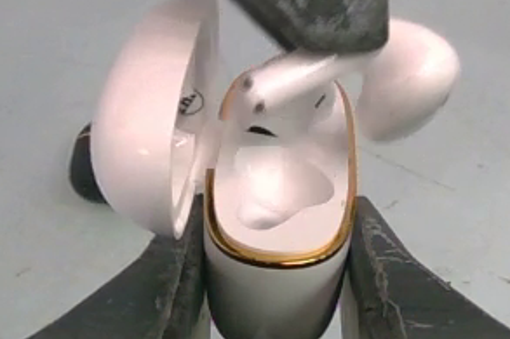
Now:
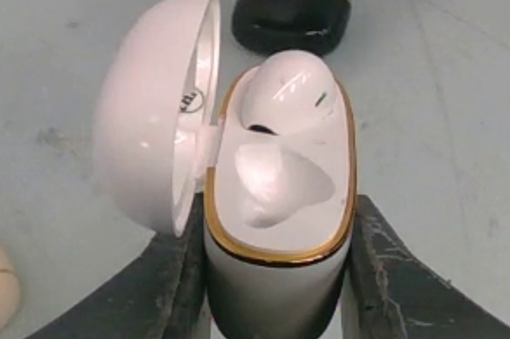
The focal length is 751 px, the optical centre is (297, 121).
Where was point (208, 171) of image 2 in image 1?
moved
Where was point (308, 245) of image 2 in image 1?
moved
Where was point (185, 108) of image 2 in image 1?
moved
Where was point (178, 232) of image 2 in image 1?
on the gripper
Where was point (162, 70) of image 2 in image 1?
moved
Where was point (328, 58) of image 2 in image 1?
hidden
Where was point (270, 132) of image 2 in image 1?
moved
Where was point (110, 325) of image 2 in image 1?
on the gripper
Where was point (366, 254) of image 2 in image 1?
on the gripper
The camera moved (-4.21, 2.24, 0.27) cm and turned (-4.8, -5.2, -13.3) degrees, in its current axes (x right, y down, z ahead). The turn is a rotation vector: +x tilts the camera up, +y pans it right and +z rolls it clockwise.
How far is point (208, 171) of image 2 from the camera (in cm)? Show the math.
In image 1: it moved, so can't triangulate
Depth: about 11.3 cm
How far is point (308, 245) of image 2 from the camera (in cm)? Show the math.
In image 1: it moved, so can't triangulate
Depth: about 10.4 cm
